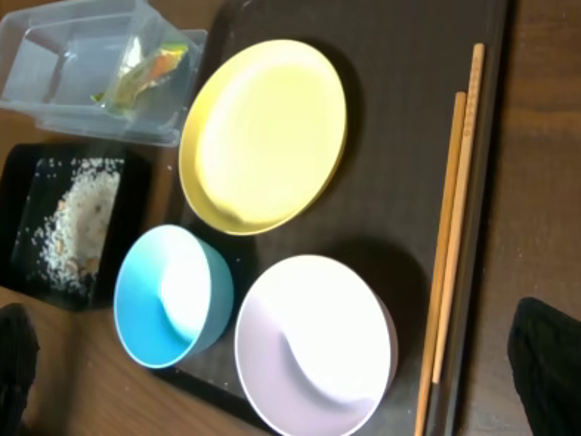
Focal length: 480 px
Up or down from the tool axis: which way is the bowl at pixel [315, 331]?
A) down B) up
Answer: A)
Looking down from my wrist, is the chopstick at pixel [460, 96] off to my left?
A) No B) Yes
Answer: A)
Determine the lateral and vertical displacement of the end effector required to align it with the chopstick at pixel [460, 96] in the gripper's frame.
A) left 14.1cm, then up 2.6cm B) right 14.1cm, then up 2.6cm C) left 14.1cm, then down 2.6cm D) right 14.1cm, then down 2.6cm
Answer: D)
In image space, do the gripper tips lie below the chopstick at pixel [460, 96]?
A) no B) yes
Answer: B)
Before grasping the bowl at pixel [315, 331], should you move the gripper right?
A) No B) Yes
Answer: B)
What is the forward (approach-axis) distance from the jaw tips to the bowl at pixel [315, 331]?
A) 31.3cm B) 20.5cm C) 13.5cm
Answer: B)
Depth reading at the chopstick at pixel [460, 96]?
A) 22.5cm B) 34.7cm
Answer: B)
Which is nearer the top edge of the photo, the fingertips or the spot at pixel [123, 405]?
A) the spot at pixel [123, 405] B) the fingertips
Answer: B)
